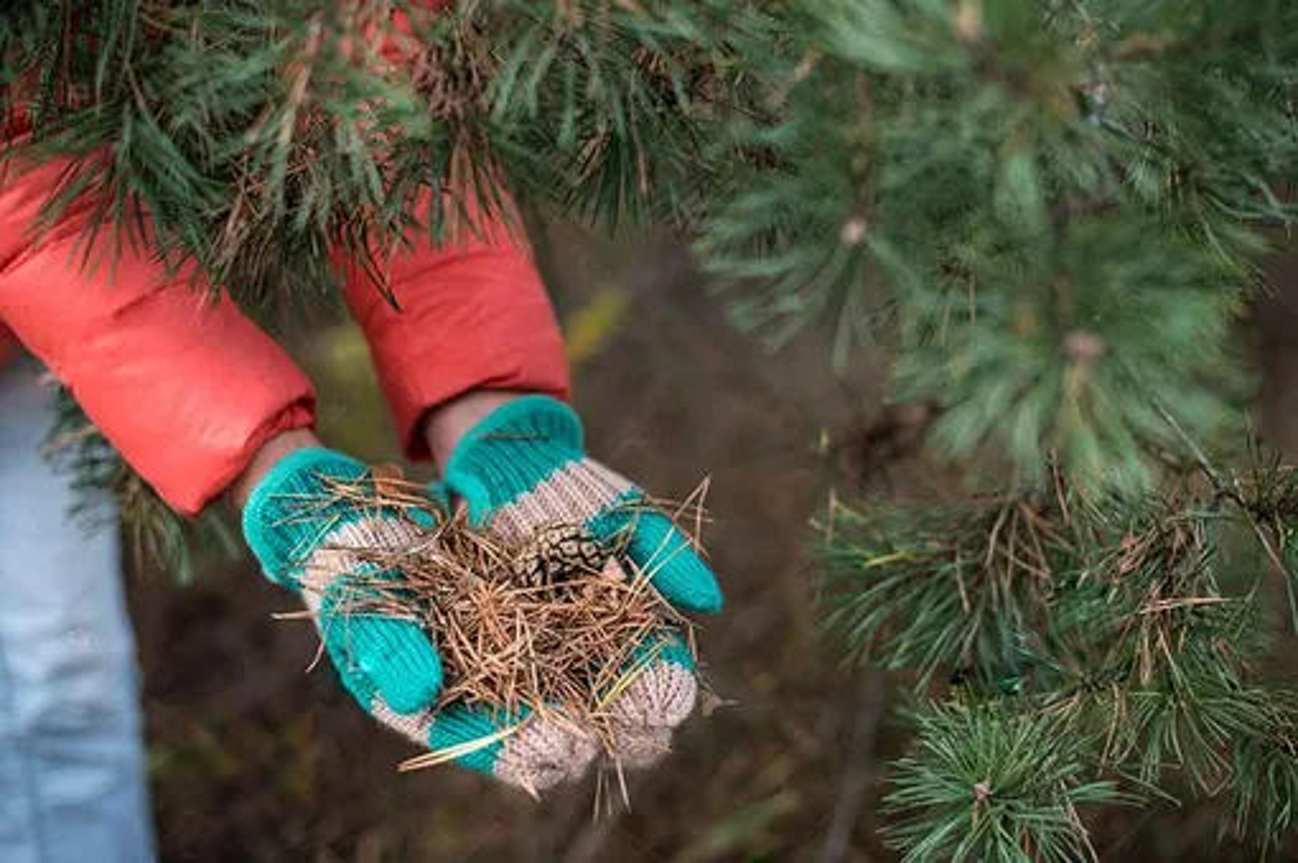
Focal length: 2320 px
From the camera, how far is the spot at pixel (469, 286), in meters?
The depth at the spot at pixel (469, 286) is 1.30 m.

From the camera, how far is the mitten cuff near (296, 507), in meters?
The depth at the mitten cuff near (296, 507) is 1.21 m.

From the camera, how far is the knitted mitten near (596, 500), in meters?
The depth at the knitted mitten near (596, 500) is 1.24 m.

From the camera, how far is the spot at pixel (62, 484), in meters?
The depth at the spot at pixel (62, 484) is 1.44 m.

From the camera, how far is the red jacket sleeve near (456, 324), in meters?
The depth at the red jacket sleeve near (456, 324) is 1.29 m.

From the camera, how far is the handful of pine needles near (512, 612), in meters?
The depth at the handful of pine needles near (512, 612) is 1.18 m.

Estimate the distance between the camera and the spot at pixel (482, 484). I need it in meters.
The spot at pixel (482, 484) is at a depth of 1.25 m.

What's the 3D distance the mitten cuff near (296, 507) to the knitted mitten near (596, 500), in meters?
As the crow flies, the mitten cuff near (296, 507) to the knitted mitten near (596, 500) is 0.16 m.

